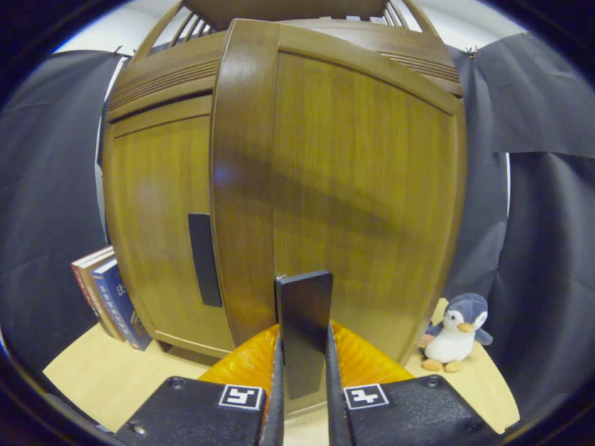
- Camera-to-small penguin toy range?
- around 34.6cm
